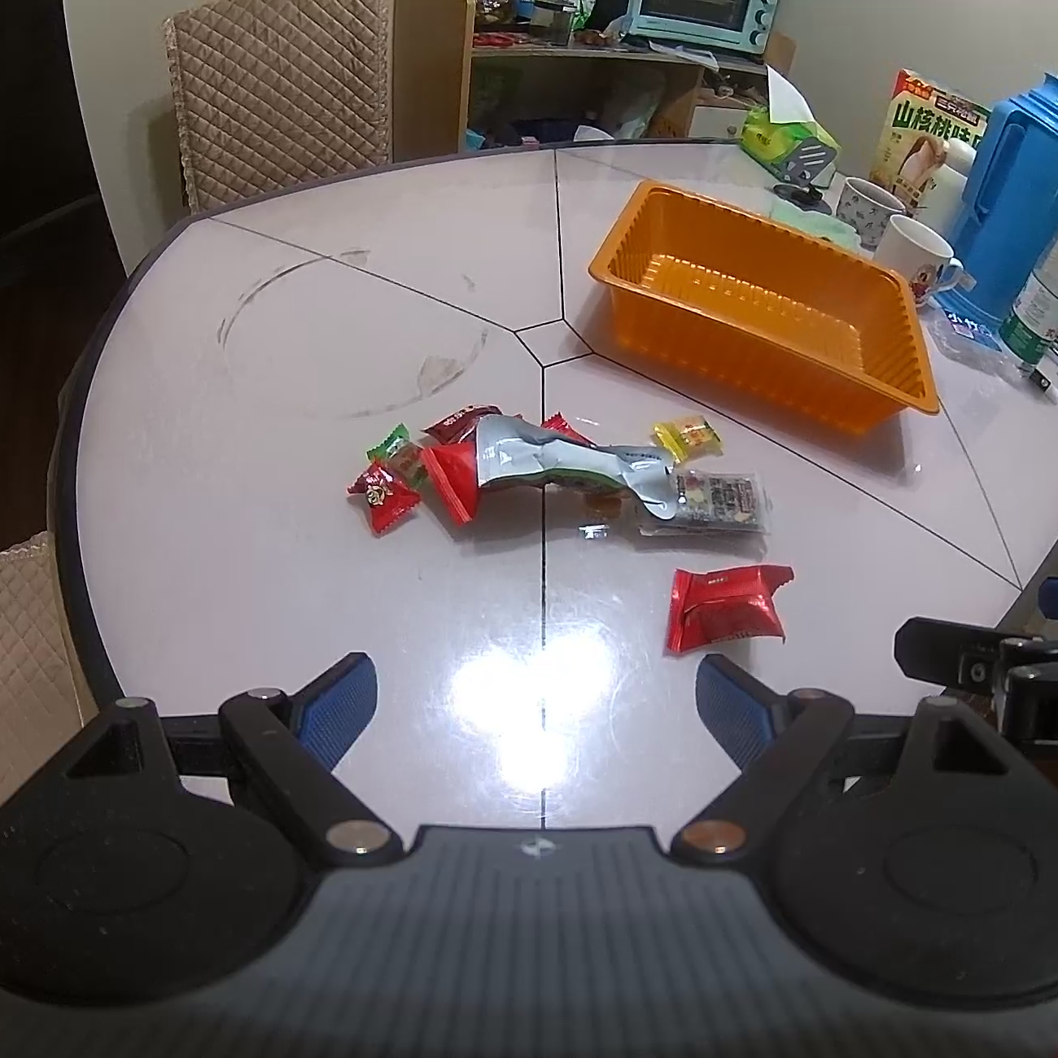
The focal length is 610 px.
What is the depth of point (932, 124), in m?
0.58
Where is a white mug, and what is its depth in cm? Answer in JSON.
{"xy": [911, 247], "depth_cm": 50.5}
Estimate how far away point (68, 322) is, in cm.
144.5
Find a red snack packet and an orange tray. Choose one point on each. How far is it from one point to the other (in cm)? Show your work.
Red snack packet: pixel (726, 604), depth ~ 29.2 cm
Orange tray: pixel (722, 291), depth ~ 51.8 cm
Offset across the image ~ 26.3 cm
Depth offset = 51.8 - 29.2 = 22.6 cm
Total distance = sqrt(offset across the image**2 + depth offset**2) = sqrt(26.3**2 + 22.6**2) = 34.7 cm
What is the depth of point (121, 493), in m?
0.33
